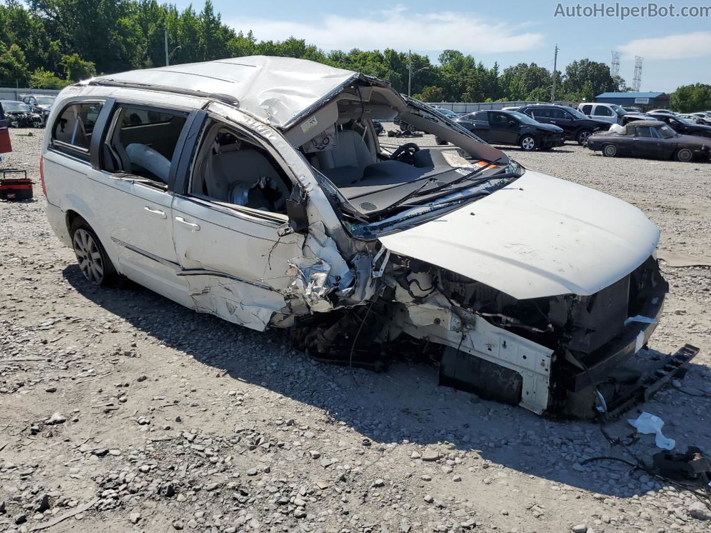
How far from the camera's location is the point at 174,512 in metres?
3.02

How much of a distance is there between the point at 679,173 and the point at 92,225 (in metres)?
14.7

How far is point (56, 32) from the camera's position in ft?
244

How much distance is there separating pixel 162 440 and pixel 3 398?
49.7 inches

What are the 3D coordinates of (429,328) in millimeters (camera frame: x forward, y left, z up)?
(3986, -478, -397)

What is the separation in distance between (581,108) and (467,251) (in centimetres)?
2740

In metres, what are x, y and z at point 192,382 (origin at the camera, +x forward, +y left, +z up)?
(4.28, 1.12, -0.80)

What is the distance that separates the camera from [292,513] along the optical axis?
3.02 meters

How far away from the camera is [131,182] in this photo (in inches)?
198

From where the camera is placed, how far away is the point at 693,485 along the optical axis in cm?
319

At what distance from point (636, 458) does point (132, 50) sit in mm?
83293

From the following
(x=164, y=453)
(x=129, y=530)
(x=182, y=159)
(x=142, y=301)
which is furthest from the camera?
(x=142, y=301)

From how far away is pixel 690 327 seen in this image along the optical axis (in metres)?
5.26

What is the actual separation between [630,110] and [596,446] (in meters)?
37.0

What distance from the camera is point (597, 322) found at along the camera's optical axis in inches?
151

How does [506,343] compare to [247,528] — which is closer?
[247,528]

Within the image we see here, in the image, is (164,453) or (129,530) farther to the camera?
(164,453)

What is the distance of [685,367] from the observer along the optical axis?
447 cm

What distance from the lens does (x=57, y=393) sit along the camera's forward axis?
4129 millimetres

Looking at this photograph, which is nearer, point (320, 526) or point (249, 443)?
point (320, 526)

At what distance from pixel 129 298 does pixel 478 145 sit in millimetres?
3481

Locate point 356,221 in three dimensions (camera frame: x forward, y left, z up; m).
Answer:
(3.98, 0.00, 0.29)

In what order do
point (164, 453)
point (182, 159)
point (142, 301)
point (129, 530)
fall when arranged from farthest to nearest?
1. point (142, 301)
2. point (182, 159)
3. point (164, 453)
4. point (129, 530)
